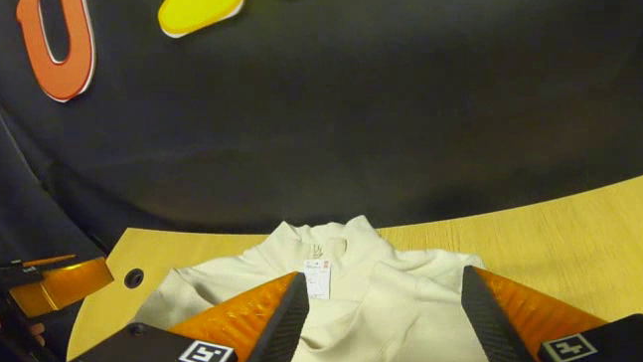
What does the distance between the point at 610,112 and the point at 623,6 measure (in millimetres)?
163

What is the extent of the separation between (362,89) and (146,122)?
31.3 centimetres

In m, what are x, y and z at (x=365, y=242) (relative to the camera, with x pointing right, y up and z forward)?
(0.057, -0.095, 0.425)

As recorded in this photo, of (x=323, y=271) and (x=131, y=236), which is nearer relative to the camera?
(x=323, y=271)

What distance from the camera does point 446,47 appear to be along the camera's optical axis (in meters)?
0.273

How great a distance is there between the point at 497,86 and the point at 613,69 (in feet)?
0.537

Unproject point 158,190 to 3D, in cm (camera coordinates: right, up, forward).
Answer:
(-28.9, -3.0, 51.1)

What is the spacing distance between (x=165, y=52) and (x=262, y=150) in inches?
7.60

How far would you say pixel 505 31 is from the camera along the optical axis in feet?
0.802

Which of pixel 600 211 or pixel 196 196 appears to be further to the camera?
pixel 196 196

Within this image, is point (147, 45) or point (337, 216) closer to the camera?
point (147, 45)

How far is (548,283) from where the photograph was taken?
282 millimetres

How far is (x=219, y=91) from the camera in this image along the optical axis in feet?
1.193

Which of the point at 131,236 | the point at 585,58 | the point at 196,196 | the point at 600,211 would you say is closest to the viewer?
the point at 585,58

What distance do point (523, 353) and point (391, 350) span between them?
0.268 metres

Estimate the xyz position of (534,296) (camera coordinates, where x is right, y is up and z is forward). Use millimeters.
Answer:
(80, -58, 100)

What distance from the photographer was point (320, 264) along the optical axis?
420 mm

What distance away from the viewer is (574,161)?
1.106 feet

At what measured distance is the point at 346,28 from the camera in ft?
0.930

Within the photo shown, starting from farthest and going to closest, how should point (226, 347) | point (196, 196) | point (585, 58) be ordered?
point (196, 196), point (585, 58), point (226, 347)

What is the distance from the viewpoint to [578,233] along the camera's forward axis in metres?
0.309

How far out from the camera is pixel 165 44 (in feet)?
1.058

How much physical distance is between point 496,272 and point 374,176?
0.691ft
